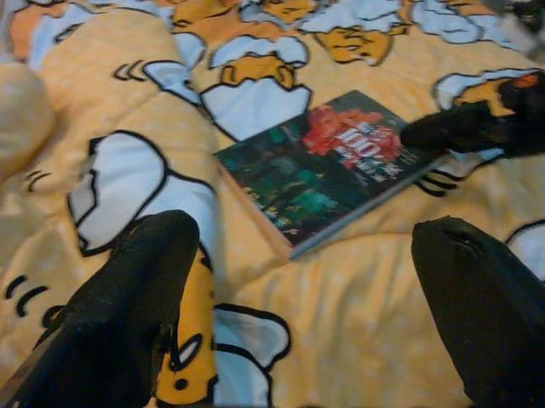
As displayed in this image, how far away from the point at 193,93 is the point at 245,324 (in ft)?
0.815

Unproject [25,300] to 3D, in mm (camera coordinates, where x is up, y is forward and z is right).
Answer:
(-67, 245, -176)

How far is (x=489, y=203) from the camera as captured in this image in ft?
1.063

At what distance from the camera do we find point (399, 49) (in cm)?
49.4

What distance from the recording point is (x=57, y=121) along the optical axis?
0.356 meters

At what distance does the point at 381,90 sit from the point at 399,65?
0.071 m

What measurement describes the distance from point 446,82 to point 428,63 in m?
0.052

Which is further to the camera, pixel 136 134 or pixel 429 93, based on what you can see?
pixel 429 93

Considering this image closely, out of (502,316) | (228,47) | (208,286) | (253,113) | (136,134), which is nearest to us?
(502,316)

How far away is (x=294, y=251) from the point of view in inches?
11.65

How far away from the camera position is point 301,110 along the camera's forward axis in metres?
0.408

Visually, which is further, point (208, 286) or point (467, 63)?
point (467, 63)

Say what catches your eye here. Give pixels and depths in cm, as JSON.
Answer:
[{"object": "book", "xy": [328, 167], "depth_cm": 34.5}]

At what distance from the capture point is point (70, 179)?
31.8 cm

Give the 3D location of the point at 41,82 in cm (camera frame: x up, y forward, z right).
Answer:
(12.3, 34.5, -23.3)

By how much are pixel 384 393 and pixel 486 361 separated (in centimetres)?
26.7

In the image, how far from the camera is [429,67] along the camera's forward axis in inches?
18.03

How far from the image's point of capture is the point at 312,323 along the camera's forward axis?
286mm
